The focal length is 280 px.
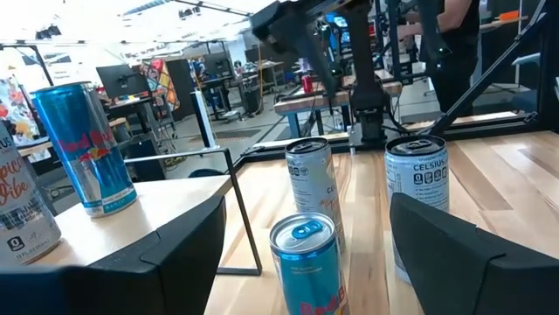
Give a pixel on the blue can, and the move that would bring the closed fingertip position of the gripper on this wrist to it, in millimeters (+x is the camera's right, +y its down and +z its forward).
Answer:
(305,262), offset (7, 54, 93)

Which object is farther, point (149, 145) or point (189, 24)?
point (189, 24)

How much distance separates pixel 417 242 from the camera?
0.284 feet

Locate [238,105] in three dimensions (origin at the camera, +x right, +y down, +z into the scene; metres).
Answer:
(-0.859, -1.072, 5.606)

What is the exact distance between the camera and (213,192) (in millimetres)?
303

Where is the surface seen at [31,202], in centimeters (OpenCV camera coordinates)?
(-21.4, 3.7, 24.0)

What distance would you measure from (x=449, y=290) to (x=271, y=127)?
15.008 ft

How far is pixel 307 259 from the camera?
0.20 metres

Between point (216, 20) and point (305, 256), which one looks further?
point (216, 20)

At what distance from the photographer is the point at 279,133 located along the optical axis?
418.5cm

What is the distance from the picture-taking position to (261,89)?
16.585 feet

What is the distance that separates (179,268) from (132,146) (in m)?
3.83

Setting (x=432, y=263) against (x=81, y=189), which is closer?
(x=432, y=263)

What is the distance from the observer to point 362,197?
20.36 inches

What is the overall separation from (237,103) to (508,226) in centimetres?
550.5

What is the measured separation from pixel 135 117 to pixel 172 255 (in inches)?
173.10

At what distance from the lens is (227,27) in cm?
503.3

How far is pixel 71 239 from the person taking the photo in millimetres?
264
